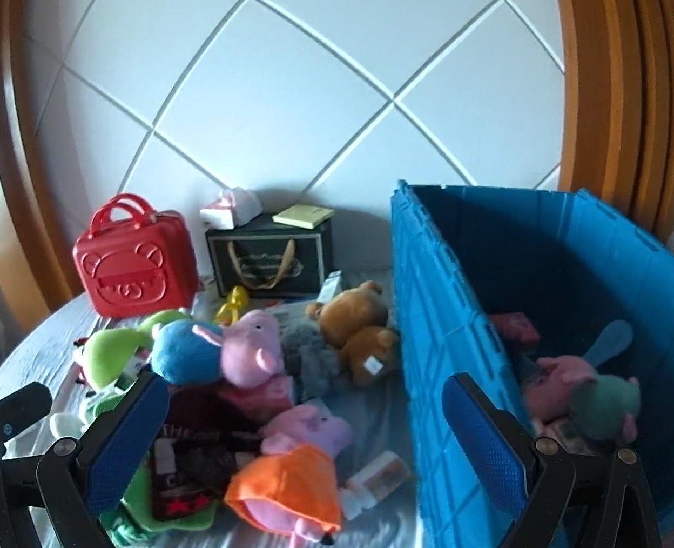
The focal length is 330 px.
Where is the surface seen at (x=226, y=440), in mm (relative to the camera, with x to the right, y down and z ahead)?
(-143, 221, 386)

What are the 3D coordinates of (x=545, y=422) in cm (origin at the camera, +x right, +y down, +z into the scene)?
(29.8, 20.4, 37.0)

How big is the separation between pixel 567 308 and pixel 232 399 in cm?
65.1

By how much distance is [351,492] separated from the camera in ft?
1.20

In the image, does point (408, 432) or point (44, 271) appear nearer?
point (408, 432)

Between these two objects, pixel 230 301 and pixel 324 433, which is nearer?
pixel 324 433

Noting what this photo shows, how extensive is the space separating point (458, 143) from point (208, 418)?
75.5 cm

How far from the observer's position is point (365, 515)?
0.35 meters

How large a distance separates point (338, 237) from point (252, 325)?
0.47 m

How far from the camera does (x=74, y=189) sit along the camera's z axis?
835mm

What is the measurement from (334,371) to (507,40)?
813 millimetres

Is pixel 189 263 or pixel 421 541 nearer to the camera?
pixel 421 541

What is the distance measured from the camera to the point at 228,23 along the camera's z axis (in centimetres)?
60.2

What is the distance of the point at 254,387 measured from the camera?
44.2 cm

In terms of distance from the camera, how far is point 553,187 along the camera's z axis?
0.73 metres

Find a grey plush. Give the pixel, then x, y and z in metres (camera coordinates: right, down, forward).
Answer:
(312, 357), at (-0.038, 0.135, 0.530)

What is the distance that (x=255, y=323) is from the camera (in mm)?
465

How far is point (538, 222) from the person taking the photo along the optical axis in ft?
1.82
